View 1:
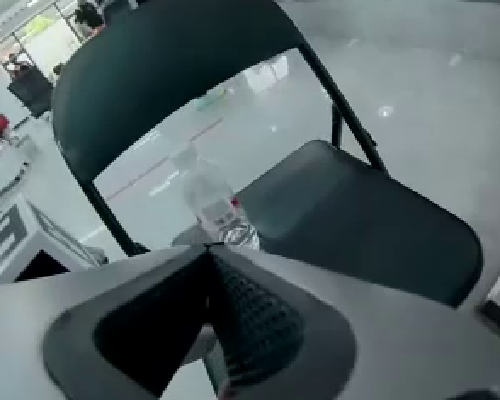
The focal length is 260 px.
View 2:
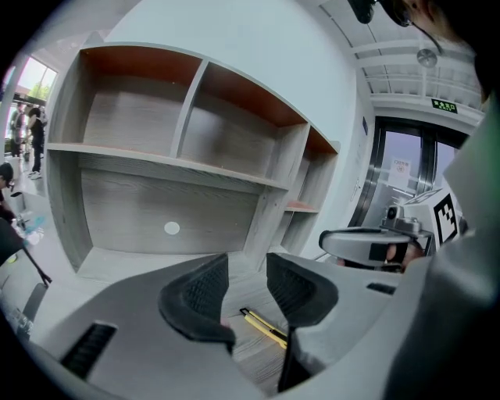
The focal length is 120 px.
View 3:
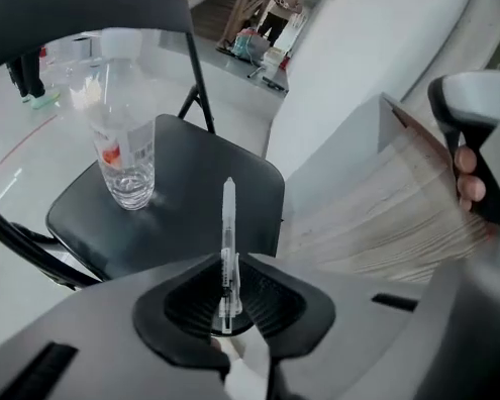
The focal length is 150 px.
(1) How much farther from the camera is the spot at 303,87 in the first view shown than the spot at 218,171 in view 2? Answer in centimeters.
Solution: 123 cm
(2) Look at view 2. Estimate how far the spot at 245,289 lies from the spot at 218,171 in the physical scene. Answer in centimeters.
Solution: 36 cm
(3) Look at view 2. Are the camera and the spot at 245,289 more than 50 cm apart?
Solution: no
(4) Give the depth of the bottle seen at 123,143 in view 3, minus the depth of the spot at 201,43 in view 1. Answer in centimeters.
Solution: -24 cm
